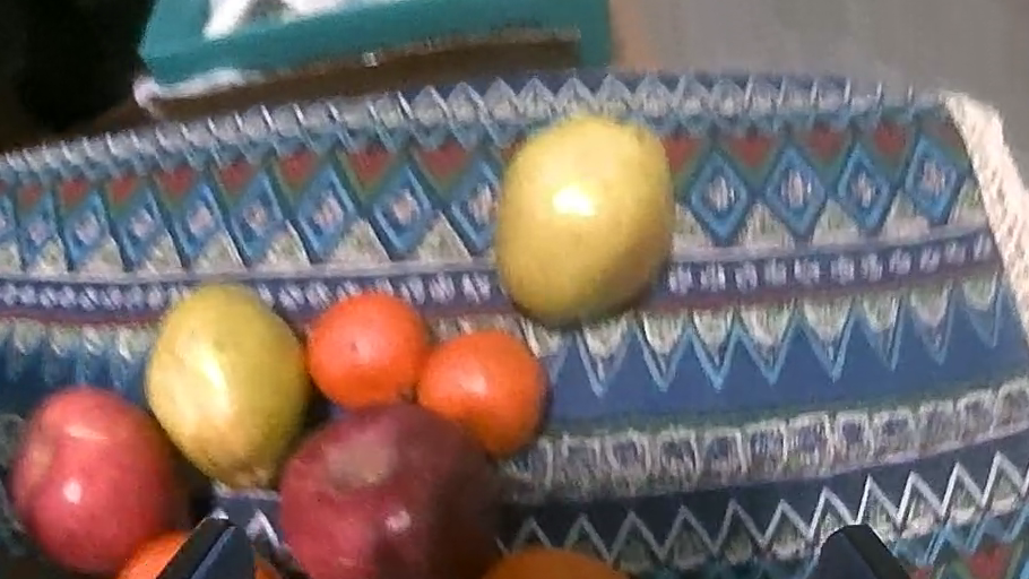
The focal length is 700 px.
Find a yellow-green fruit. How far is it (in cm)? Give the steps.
Position in the image: (585, 226)
Endpoints: (571, 324), (601, 116)
Size in the image = √((601 − 571)² + (324 − 116)²) = 210 px
Physical size ≈ 7.9 cm
Distance from the camera = focal length × physical size / size in the image = 700 × 7.9 / 210 = 26.3 cm
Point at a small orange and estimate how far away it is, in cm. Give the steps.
Position in the image: (484, 379)
Endpoints: (437, 348), (542, 422)
Size in the image = √((542 − 437)² + (422 − 348)²) = 128 px
Physical size ≈ 4.5 cm
Distance from the camera = focal length × physical size / size in the image = 700 × 4.5 / 128 = 24.6 cm
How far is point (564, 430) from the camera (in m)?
0.267
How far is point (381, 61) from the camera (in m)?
0.465
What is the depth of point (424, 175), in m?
0.316
